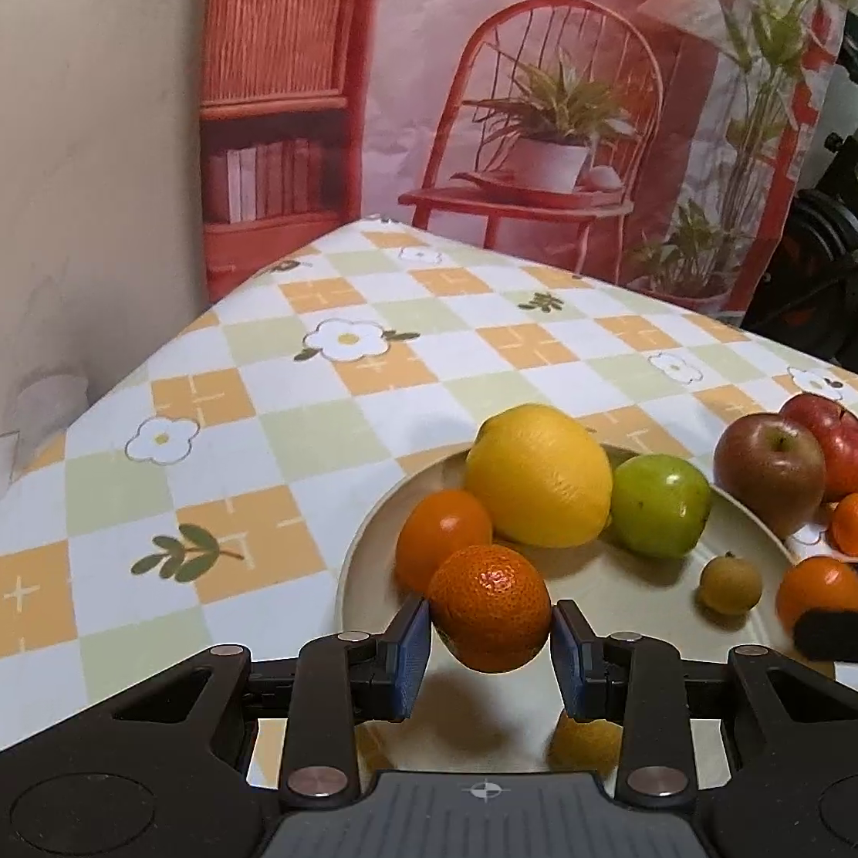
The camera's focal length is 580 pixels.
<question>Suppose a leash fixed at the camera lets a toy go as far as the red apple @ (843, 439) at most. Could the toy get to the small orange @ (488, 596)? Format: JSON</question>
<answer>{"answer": "yes"}</answer>
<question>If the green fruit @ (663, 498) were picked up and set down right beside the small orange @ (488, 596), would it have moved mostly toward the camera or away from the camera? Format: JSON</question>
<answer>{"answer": "toward the camera"}</answer>
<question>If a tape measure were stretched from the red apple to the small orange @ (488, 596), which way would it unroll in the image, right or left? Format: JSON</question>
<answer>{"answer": "left"}</answer>
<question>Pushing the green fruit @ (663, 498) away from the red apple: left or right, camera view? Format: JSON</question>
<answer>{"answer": "left"}</answer>
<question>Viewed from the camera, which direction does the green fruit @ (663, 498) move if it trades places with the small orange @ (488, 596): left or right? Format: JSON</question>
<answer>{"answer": "left"}</answer>
